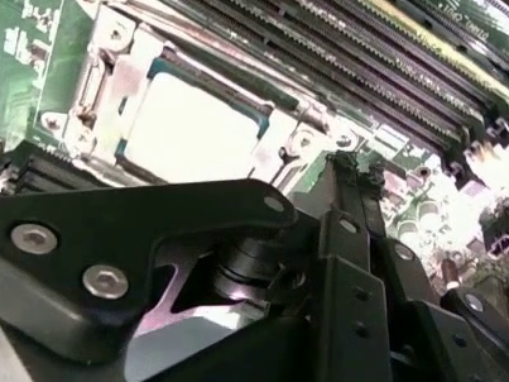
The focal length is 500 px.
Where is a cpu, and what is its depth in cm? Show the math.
Position in the image: (192, 125)
Endpoints: (139, 112), (249, 167)
Span in the image = sqrt((249 - 139)^2 + (167 - 112)^2) = 123 px
Actual span ≈ 4.2 cm
Depth = focal length * actual span / span in the image = 500 * 4.2 / 123 = 17.1 cm
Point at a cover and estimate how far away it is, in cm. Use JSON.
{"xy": [109, 82], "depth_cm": 16.7}
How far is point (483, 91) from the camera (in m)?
0.154
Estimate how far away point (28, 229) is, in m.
0.074
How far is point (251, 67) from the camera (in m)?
0.161
